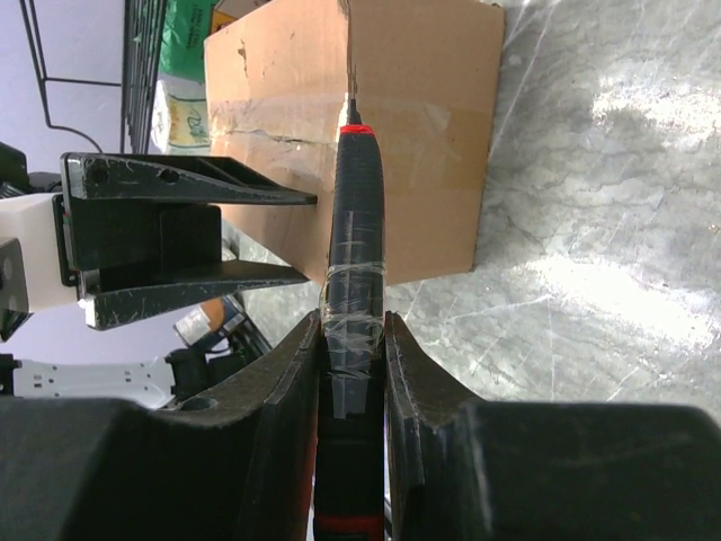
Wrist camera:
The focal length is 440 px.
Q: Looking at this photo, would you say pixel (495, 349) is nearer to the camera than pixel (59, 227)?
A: No
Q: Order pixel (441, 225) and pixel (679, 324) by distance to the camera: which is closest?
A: pixel (679, 324)
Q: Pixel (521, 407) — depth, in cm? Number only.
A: 3.8
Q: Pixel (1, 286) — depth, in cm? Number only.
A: 19.4
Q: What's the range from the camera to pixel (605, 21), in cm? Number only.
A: 20.5
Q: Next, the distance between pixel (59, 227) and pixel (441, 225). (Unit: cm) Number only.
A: 20.7
